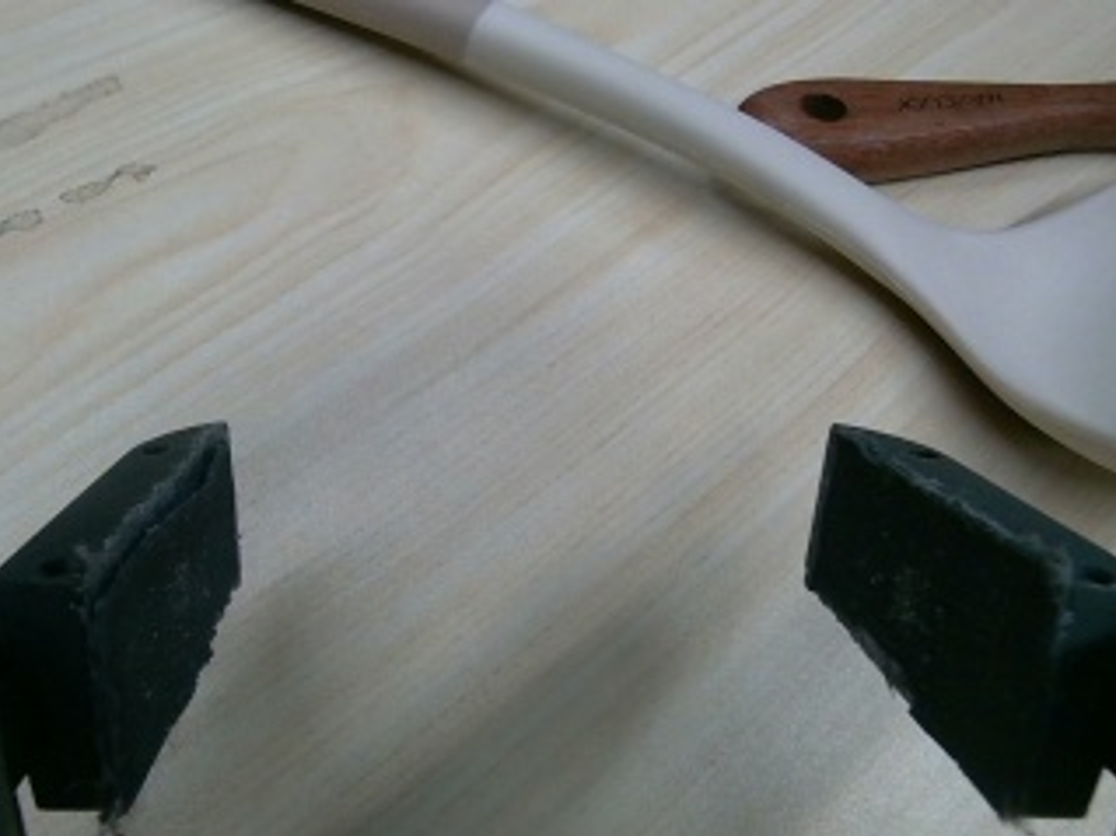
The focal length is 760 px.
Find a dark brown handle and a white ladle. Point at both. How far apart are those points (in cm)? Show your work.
Dark brown handle: at (897, 131), depth ≈ 15.7 cm
White ladle: at (1058, 299), depth ≈ 15.2 cm
Difference across the image ≈ 4.7 cm
Depth difference = 15.7 - 15.2 = 0.5 cm
Straight-line distance = √(difference across the image² + depth difference²) = √(4.7² + 0.5²) = 4.7 cm
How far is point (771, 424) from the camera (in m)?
0.138
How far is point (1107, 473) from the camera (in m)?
0.137
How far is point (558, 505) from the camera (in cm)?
12.8
